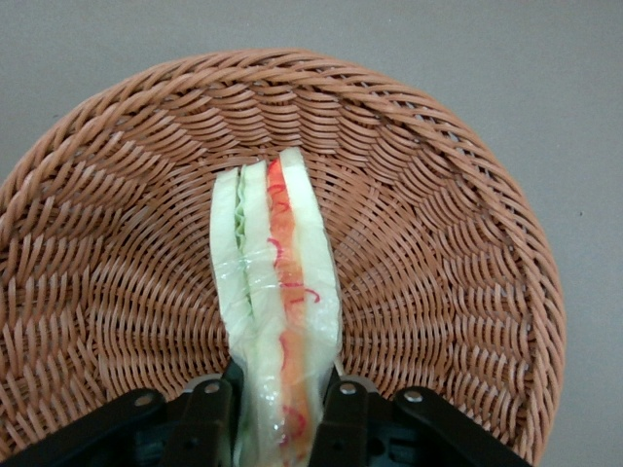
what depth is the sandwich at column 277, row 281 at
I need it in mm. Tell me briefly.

Maybe 149 mm.

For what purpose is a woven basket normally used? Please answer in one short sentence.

It is normally used for holding, storing or carrying items.

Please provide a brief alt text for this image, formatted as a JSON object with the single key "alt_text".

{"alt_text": "A plastic-wrapped sandwich held by a black gripper over a round woven basket on a grey surface."}

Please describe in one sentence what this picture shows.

The picture shows a black gripper at a sandwich in clear wrapping, with a brown woven basket beneath it on a plain grey surface.

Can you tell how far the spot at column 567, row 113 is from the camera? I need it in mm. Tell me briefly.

Maybe 227 mm.

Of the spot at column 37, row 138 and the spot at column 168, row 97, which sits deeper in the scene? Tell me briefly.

The spot at column 37, row 138 is the more distant one.

